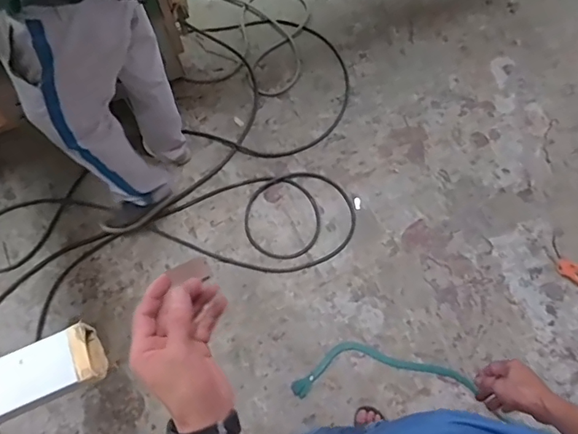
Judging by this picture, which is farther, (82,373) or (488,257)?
(488,257)

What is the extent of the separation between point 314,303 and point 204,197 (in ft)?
1.724

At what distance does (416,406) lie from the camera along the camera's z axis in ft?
4.380

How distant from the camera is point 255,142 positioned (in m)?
1.657

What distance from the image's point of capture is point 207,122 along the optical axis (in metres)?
1.682

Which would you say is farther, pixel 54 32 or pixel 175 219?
pixel 175 219

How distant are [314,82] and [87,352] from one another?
4.387 ft

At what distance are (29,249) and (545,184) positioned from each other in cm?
173.4

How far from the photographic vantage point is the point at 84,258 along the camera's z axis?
1.525 m

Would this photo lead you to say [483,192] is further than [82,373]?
Yes

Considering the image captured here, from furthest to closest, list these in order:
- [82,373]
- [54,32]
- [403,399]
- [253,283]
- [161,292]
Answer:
1. [253,283]
2. [403,399]
3. [54,32]
4. [82,373]
5. [161,292]

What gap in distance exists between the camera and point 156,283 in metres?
0.457

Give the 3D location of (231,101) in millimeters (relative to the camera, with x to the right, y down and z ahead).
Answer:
(-212, -426, 1720)

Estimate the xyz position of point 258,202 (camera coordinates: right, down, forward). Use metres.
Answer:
(-0.102, -0.049, 1.578)

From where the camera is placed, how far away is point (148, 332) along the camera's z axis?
442 mm

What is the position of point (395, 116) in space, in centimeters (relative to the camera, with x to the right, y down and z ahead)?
(38.1, -36.0, 167.3)

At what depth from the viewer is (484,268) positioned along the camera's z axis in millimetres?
1481

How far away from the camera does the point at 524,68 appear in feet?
5.751

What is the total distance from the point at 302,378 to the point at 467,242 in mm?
678

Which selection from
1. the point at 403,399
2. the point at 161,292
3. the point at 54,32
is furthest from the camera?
the point at 403,399

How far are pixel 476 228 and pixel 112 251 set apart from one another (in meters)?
1.192

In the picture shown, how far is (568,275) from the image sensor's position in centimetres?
145.9

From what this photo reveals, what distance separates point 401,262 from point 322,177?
0.392 m
